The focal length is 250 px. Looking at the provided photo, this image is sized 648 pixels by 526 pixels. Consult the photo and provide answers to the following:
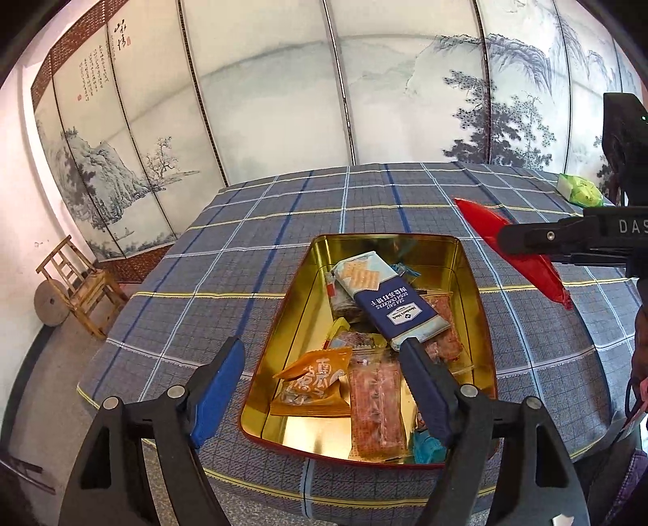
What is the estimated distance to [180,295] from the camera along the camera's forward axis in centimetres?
33.9

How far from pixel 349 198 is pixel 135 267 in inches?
61.72

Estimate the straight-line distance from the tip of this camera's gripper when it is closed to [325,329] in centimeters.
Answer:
12.6

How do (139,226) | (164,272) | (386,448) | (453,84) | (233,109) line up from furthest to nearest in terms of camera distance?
(139,226)
(233,109)
(453,84)
(164,272)
(386,448)

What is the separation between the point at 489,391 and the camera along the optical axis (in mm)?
134

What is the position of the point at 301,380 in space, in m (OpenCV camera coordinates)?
(-0.016, 0.081, 0.178)

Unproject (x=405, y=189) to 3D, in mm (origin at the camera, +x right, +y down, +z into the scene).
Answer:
(174, -181, 484)

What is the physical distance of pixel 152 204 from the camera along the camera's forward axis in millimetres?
1041

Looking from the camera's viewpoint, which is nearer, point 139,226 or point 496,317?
point 496,317

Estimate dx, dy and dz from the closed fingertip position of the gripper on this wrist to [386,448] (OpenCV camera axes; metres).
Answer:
(0.045, 0.087, 0.009)

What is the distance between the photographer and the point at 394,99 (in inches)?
24.43

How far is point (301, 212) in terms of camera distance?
470 millimetres

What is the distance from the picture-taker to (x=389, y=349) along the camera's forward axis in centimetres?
20.0

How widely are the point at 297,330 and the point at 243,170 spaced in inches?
31.22

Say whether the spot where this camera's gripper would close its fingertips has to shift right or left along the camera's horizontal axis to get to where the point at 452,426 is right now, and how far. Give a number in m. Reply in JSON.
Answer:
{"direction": "right", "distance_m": 0.040}

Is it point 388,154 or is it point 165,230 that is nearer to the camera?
point 388,154

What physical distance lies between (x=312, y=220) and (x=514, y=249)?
14.03 inches

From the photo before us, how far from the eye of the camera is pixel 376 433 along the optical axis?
149 millimetres

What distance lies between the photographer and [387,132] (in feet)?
2.300

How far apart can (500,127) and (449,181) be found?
45.2 centimetres

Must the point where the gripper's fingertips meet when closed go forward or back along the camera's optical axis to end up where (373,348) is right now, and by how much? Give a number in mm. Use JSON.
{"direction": "forward", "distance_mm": 74}

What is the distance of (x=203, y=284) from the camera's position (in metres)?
0.350

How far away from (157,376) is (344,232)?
0.338 metres

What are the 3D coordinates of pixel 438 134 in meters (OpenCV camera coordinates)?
(0.383, -0.469, 0.667)

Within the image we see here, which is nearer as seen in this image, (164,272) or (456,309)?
(456,309)

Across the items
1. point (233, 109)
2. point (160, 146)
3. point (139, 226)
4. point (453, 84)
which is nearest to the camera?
point (453, 84)

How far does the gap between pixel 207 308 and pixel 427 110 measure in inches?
32.17
